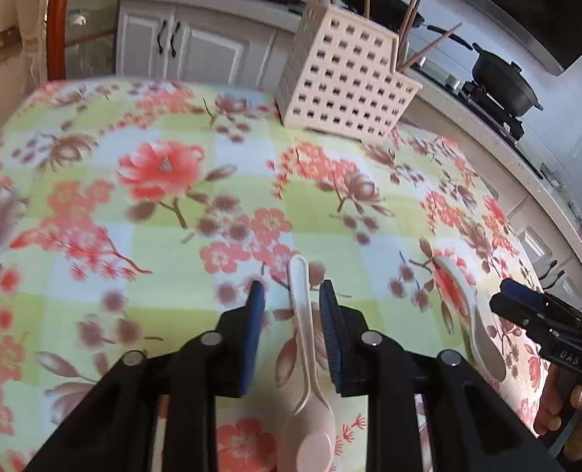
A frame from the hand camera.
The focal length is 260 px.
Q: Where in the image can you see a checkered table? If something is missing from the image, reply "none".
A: none
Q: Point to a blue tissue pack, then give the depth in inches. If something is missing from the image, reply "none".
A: none
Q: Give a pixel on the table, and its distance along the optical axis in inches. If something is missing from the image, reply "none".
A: (122, 199), 6.3 in
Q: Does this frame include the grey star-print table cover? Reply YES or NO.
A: NO.
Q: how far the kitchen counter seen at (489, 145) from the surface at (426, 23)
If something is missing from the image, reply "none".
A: approx 27.0 in
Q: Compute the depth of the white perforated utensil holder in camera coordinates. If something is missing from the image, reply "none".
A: Close to 9.2 in.
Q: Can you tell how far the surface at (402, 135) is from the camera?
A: Roughly 15.5 in from the viewpoint.
